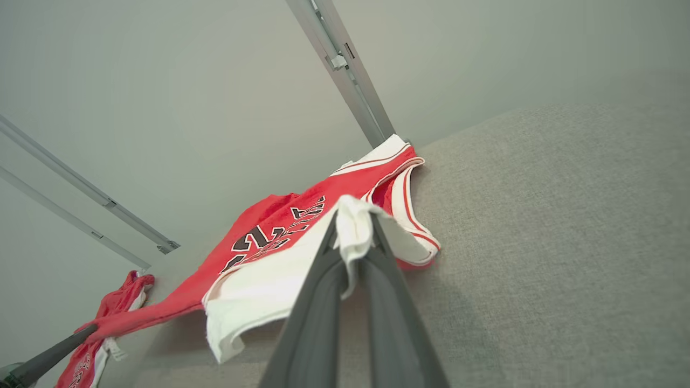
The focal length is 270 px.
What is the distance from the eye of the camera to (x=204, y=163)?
2.741ft

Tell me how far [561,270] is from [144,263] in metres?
1.31

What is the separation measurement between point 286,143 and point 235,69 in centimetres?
22.1

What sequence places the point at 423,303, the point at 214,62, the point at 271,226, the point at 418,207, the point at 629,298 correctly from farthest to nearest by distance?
the point at 214,62, the point at 271,226, the point at 418,207, the point at 423,303, the point at 629,298

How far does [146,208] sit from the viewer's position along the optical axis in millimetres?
1011

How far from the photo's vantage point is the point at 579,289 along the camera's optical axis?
179mm

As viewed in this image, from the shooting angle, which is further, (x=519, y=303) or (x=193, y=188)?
(x=193, y=188)

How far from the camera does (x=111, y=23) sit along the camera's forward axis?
0.59 m

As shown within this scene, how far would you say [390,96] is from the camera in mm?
647

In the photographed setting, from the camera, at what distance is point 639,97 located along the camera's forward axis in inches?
10.85

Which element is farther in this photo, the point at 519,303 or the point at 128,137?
the point at 128,137

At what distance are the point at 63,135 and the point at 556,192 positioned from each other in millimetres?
1263

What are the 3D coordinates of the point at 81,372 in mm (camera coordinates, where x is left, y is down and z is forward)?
(469, 317, 440)

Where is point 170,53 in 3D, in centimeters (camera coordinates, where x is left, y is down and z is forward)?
(42.1, -33.9, 62.5)

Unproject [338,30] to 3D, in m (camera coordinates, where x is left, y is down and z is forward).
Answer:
(0.015, -0.351, 0.566)

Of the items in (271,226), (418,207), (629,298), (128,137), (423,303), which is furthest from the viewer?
(128,137)

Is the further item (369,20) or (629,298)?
(369,20)

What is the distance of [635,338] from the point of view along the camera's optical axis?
0.15 m

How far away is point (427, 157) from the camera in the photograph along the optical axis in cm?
38.5

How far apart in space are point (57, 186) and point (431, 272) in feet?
4.11

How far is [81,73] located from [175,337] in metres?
0.77

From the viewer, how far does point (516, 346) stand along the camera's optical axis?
175mm

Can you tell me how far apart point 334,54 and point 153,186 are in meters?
0.79
